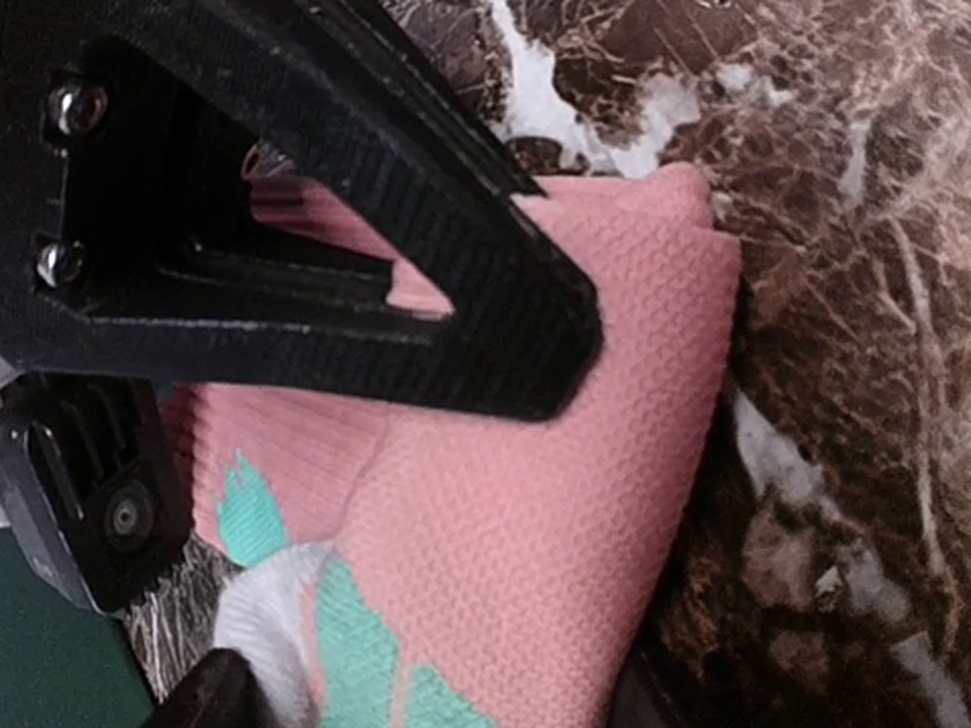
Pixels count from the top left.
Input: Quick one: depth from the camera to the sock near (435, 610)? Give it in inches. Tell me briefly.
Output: The depth is 3 inches.
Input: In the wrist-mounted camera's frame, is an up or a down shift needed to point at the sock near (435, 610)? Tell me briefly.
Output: Go up to aim at the sock near (435, 610).
